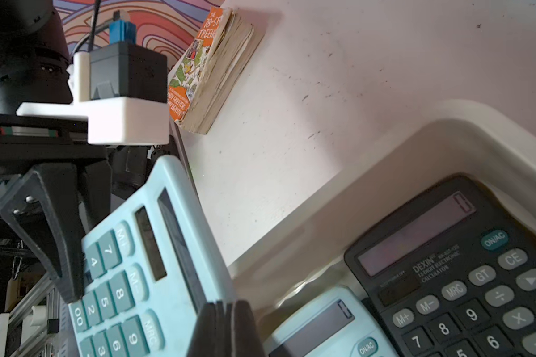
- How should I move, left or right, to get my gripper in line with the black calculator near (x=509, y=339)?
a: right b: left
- a: right
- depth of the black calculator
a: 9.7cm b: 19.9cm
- b: 19.9cm
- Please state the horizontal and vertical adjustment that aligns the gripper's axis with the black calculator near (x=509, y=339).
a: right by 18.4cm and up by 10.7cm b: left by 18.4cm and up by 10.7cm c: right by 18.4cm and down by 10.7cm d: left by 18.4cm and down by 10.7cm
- c: right by 18.4cm and down by 10.7cm
